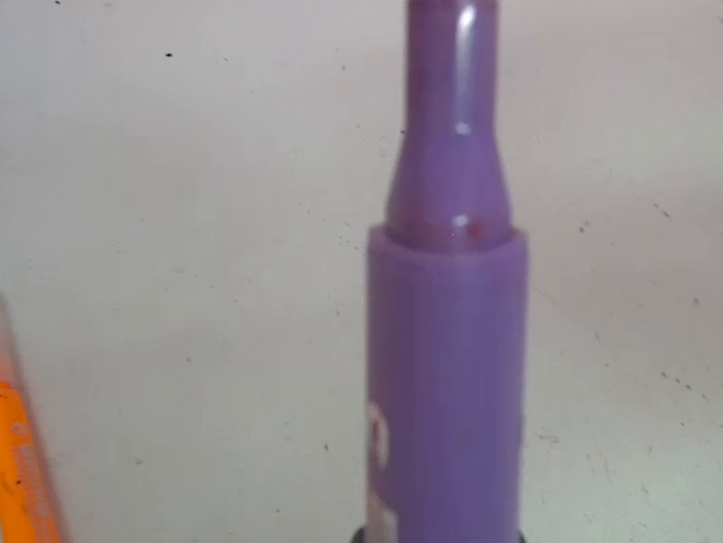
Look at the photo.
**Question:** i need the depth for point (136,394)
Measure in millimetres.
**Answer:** Looks like 275 mm.

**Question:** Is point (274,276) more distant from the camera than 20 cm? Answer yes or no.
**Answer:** Yes

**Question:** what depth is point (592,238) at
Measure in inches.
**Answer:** Around 12.3 in.

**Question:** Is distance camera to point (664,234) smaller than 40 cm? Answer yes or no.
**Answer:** Yes

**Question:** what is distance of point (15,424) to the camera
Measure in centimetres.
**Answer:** It's 25.8 cm away.

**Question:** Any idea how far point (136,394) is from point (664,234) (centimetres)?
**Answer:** Close to 25.9 cm.

